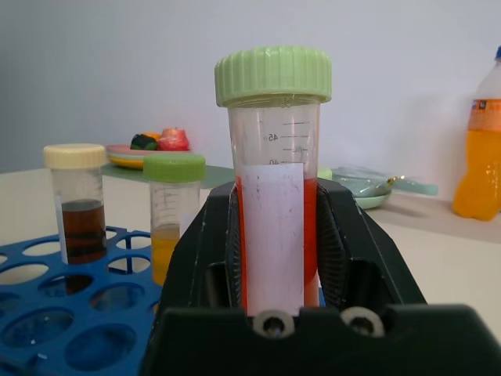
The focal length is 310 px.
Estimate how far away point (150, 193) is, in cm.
16.8
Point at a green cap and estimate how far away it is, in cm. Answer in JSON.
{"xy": [279, 70], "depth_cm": 7.0}
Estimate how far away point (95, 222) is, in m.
0.197
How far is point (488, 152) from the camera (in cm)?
44.1
